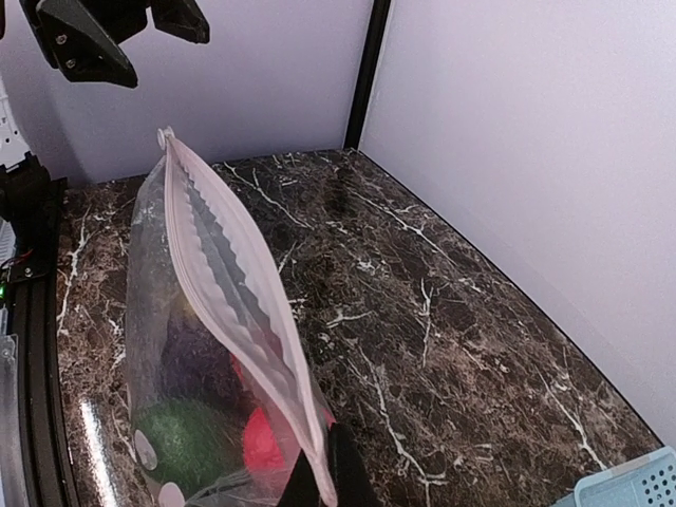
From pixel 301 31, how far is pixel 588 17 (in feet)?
1.901

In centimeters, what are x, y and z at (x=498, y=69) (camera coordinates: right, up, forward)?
(30.8, 33.5, 54.8)

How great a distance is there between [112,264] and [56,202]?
0.792 feet

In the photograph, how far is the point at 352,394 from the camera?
392mm

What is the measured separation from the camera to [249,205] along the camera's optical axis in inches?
25.27

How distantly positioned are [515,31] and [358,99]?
460 millimetres

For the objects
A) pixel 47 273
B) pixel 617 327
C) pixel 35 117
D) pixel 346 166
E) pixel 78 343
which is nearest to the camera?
pixel 78 343

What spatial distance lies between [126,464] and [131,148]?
2.032 feet

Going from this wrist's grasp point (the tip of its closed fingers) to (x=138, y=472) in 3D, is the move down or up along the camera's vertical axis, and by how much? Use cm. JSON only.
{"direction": "down", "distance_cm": 15.9}

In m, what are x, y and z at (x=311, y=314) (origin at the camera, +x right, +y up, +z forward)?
(-0.022, -0.079, 0.473)

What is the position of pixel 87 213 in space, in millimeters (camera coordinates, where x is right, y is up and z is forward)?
(-431, 72, 547)

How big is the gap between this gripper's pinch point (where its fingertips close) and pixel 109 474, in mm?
316

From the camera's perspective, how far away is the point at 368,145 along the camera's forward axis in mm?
921

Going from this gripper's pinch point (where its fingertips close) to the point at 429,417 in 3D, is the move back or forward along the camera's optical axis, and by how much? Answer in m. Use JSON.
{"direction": "forward", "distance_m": 0.286}

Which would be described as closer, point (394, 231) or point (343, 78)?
point (394, 231)

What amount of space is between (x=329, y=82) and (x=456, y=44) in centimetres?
33.2

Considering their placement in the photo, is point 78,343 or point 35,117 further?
point 35,117

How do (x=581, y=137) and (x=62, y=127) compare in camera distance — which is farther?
(x=62, y=127)

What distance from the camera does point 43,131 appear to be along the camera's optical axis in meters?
0.536

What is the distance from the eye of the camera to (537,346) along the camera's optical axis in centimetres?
48.7

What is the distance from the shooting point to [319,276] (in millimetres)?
531

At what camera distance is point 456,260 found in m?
0.620

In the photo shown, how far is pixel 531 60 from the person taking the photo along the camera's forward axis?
0.488m

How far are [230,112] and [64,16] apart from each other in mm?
644

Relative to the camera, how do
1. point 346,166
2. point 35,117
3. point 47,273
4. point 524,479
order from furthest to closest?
1. point 346,166
2. point 35,117
3. point 47,273
4. point 524,479

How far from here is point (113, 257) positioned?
0.482 metres

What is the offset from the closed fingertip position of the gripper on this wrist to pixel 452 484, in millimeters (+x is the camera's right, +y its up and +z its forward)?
(133, -194, 224)
